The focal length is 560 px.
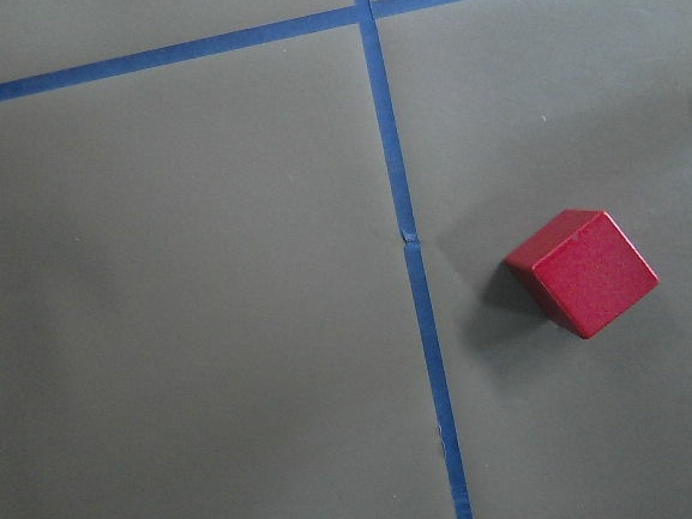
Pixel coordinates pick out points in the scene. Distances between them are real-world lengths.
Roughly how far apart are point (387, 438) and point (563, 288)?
13.8 centimetres

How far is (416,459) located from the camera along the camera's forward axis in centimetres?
34.1

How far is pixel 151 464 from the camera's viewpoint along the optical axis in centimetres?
34.0

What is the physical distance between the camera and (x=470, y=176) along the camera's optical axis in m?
0.327

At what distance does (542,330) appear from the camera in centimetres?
33.5

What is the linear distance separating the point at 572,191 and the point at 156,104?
9.74 inches

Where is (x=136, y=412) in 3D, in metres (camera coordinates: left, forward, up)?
(0.127, 0.337, -0.093)

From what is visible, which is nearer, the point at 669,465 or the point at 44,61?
the point at 44,61

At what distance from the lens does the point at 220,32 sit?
0.319 meters

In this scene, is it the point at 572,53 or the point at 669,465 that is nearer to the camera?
the point at 572,53

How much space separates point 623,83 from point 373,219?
0.163 m

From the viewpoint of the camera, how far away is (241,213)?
32.7cm

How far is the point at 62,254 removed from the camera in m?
0.328

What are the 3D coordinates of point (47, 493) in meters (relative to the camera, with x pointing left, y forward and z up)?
(0.184, 0.341, -0.144)

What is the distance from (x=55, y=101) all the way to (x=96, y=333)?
13.9 centimetres

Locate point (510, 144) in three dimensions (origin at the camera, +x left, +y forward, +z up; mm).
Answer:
(-95, 325, 67)

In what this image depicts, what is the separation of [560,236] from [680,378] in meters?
0.128

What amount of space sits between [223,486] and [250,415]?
0.048m

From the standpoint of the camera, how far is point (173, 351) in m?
0.334

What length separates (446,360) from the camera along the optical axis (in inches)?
13.22
